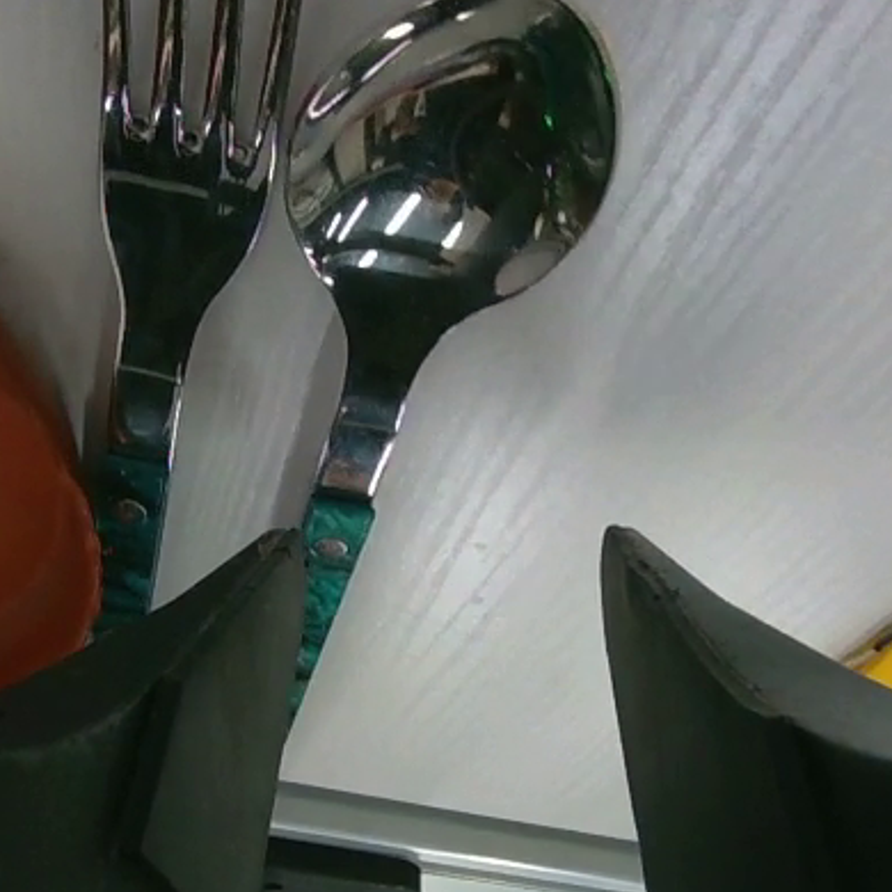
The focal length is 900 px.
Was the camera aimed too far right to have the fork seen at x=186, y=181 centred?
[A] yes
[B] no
[A]
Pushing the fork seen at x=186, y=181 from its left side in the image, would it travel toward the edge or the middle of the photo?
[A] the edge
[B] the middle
[B]
